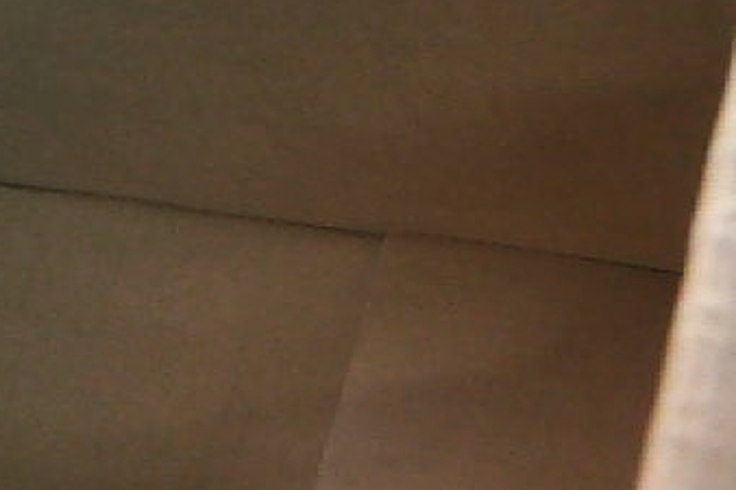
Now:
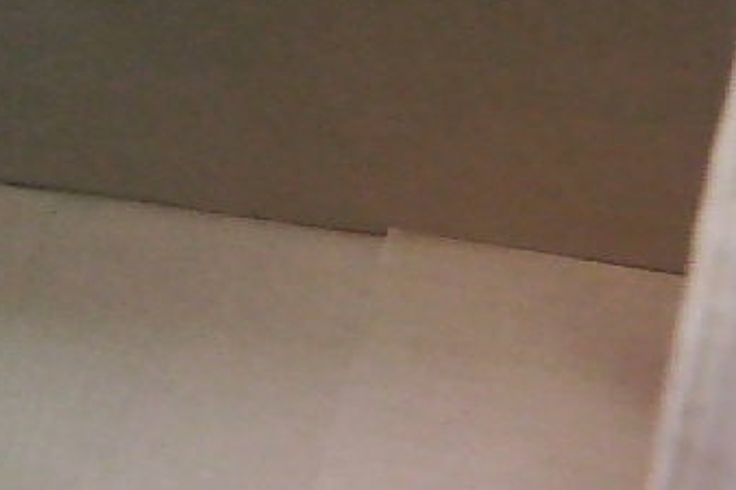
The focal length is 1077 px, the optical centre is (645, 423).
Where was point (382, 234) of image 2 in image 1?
[380, 234]
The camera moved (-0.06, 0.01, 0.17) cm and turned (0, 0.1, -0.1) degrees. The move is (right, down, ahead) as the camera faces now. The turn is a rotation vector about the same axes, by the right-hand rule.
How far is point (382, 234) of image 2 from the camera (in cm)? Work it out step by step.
Match in image 1: (380, 234)
Lens distortion: small
With the camera's turn undone = (380, 234) rotated by (0, -0.1, 0.1) degrees = (378, 233)
Shift in x = 378 - 382 = -4 px, too small to triangulate
Depth by eye ~ 35.2 cm
